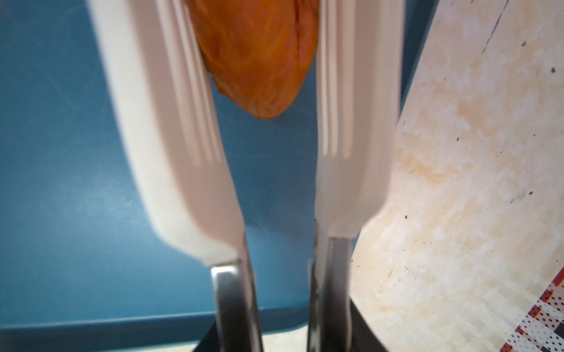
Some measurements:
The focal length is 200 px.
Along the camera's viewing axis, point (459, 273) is 0.210m out.
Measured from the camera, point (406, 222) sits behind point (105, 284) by 0.058m.
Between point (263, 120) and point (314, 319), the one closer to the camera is point (314, 319).
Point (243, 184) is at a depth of 0.111m.
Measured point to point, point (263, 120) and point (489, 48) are 0.168m apart.
